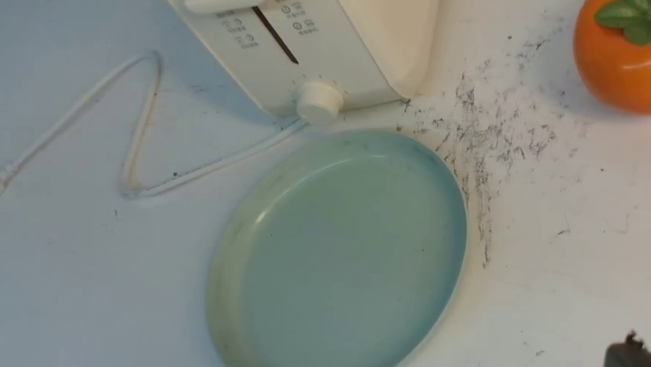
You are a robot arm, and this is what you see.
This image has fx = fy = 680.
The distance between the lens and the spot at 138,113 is 65.8 centimeters.
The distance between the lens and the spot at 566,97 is 41.5 centimeters.
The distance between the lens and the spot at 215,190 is 54.4 centimeters.
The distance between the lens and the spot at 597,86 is 36.2 centimeters.
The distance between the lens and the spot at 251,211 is 48.8 centimeters.
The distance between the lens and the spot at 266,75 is 46.1 centimeters.
